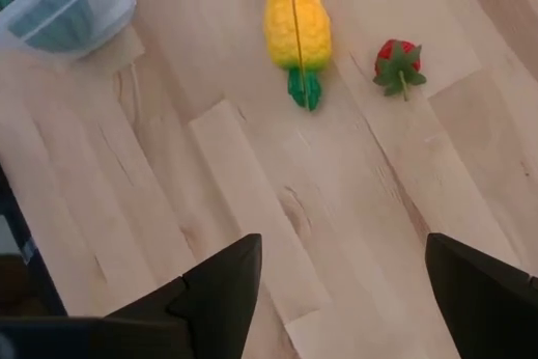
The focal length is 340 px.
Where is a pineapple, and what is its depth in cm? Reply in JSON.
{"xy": [298, 36], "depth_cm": 22.9}
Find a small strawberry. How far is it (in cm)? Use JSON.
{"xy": [397, 62], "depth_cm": 22.9}
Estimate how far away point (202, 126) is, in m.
0.289
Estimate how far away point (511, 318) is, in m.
0.069
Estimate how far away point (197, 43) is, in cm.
29.0
